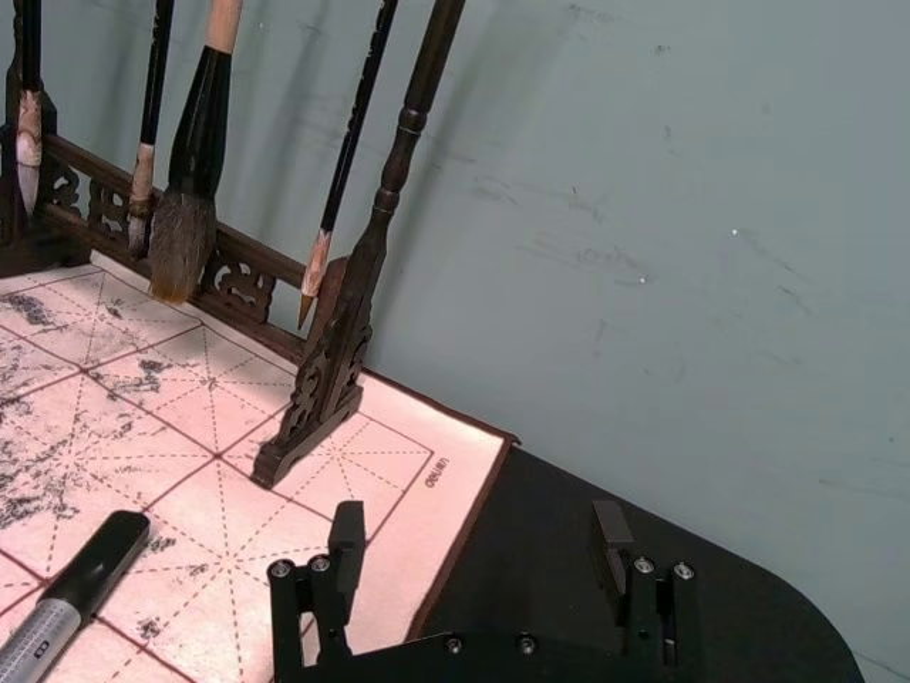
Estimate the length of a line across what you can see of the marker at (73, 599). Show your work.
Physical size ≈ 1.9 cm
Edges: (53, 582), (92, 615)
Apparent size = √((92 - 53)² + (615 - 582)²) = 51 px
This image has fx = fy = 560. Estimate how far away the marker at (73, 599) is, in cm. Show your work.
Depth = focal length × physical size / apparent size = 560 × 1.9 / 51 = 20.9 cm
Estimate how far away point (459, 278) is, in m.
0.403
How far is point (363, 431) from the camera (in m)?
0.373
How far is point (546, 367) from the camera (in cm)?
40.5
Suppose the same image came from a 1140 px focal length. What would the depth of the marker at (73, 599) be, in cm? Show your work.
Depth = focal length × physical size / apparent size = 1140 × 1.9 / 51 = 42.5 cm
